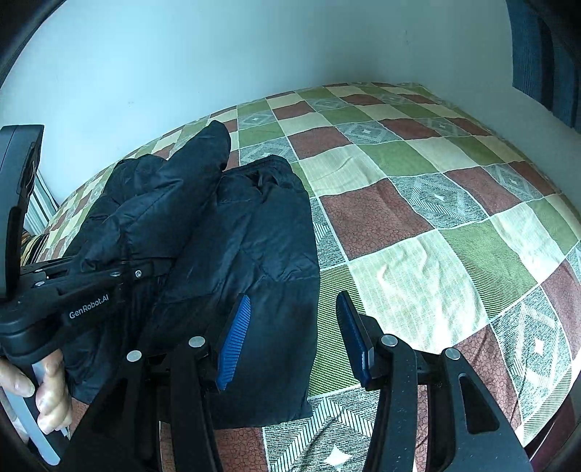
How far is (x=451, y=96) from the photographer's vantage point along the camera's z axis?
1.585ft

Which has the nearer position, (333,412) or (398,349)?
(398,349)

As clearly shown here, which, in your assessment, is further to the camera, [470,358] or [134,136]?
[134,136]

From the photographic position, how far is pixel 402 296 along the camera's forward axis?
16.6cm

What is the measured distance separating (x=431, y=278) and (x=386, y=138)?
11.12 inches

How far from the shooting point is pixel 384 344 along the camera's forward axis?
0.069 m

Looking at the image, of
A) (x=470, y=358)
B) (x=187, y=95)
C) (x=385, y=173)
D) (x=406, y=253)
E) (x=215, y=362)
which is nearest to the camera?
(x=215, y=362)

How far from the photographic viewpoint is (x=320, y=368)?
0.468 ft

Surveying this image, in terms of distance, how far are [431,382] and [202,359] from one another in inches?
3.22

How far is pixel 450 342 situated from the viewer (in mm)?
130

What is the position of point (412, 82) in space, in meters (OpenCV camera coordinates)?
(0.468, -0.640, 0.631)

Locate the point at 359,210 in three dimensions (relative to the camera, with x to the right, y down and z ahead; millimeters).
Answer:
(72, -36, 243)

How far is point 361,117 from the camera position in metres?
0.420

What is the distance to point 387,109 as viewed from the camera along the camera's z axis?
442mm

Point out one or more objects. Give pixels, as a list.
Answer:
- jacket (261,247)

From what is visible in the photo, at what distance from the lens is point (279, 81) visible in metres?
0.619

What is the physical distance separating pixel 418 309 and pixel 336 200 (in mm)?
159

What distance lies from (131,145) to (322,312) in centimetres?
93.4
